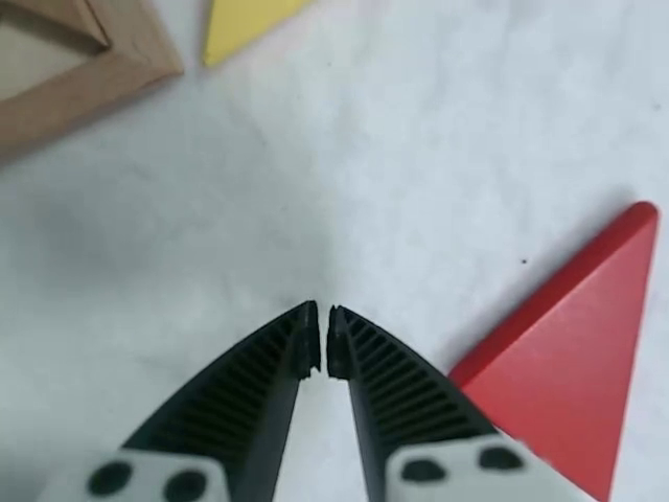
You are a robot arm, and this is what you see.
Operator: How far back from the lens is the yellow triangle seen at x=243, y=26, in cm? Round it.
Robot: 10 centimetres
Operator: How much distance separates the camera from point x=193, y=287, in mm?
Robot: 128 millimetres
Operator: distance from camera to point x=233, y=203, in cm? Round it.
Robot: 12 centimetres
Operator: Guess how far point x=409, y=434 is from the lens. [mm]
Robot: 83 millimetres
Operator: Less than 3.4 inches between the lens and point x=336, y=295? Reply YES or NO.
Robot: NO
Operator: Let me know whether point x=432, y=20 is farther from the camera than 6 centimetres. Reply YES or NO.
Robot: YES
